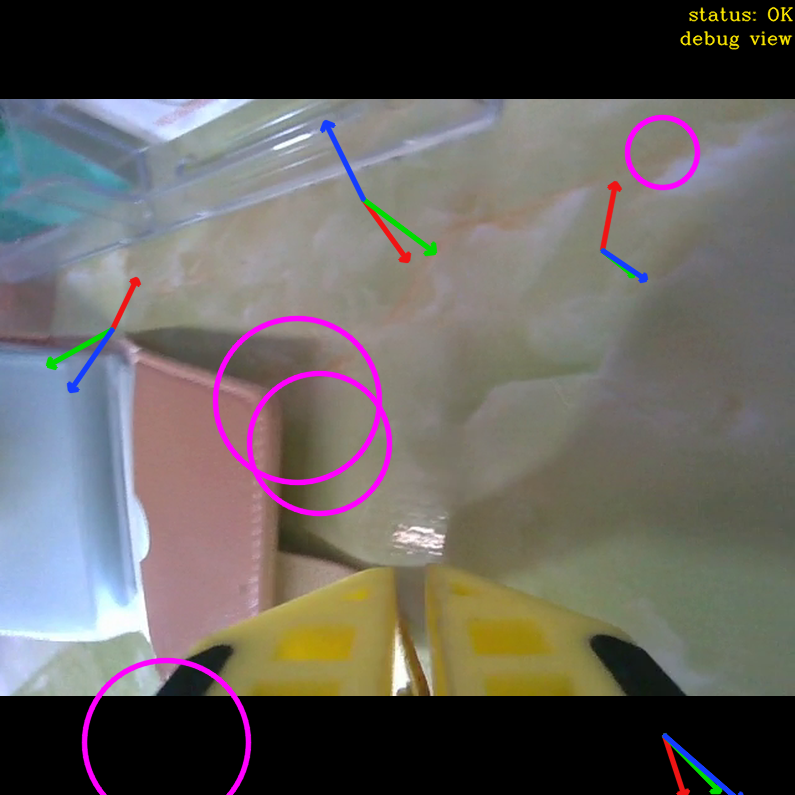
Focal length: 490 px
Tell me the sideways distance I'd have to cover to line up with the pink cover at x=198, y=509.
Left 2.1 in

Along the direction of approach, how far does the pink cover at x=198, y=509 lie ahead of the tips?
1.1 in

